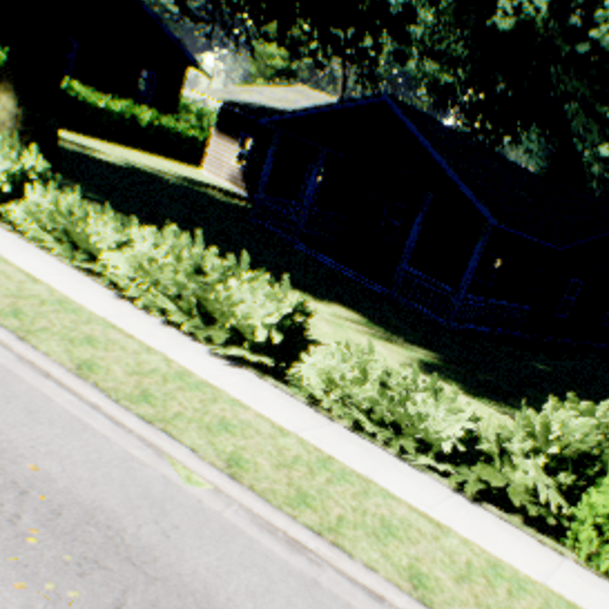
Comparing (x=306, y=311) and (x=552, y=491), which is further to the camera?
(x=306, y=311)

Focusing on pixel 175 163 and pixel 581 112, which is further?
pixel 175 163

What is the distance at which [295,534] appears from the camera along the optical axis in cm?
749

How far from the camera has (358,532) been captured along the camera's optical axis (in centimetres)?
783

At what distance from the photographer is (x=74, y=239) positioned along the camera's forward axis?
14793mm

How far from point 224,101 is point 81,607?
3322 centimetres

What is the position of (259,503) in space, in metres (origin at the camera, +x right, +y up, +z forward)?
(-0.48, -2.23, 7.82)

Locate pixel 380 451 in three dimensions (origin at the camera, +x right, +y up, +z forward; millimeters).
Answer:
(1154, -2232, 10428)

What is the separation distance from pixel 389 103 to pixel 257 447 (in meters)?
17.2

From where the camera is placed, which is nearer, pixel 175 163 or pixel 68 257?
pixel 68 257

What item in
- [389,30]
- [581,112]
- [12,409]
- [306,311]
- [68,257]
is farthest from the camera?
[581,112]

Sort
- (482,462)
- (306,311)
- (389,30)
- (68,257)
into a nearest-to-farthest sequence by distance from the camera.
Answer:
1. (482,462)
2. (306,311)
3. (68,257)
4. (389,30)

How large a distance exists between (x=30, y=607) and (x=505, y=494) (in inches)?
265

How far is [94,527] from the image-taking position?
670cm

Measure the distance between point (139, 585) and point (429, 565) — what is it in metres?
3.23

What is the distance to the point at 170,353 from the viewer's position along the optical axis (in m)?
11.6

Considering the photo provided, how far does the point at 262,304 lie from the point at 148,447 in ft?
14.2

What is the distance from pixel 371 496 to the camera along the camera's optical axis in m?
8.84

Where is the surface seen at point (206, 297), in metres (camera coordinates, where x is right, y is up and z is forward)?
(-1.57, 0.00, 12.73)

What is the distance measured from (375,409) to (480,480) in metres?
1.93

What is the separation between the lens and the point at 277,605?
6286mm

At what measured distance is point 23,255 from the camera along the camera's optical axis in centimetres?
1411

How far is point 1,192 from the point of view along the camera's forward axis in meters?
16.0
